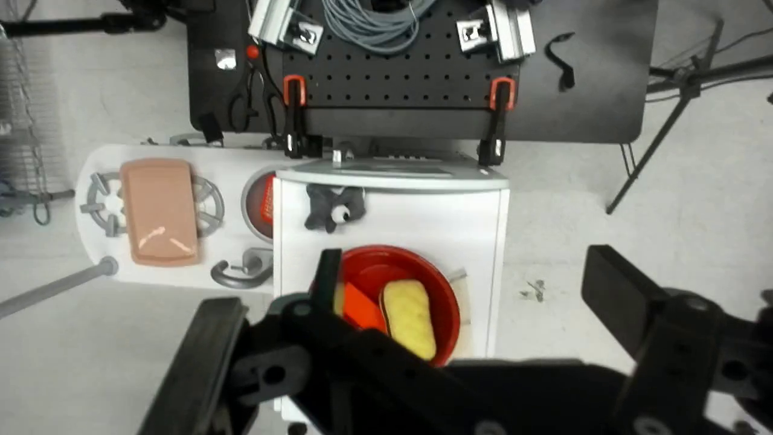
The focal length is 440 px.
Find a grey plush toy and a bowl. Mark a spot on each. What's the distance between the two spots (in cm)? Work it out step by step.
Grey plush toy: pixel (336, 207), depth: about 45.4 cm
Bowl: pixel (377, 263), depth: about 49.2 cm
Difference in the image plane: about 7.4 cm
Depth difference = 49.2 - 45.4 = 3.8 cm
Total distance = sqrt(difference in the image plane^2 + depth difference^2) = sqrt(7.4^2 + 3.8^2) = 8.3 cm
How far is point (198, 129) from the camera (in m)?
0.62
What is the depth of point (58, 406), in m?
1.61
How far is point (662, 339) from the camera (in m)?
0.09
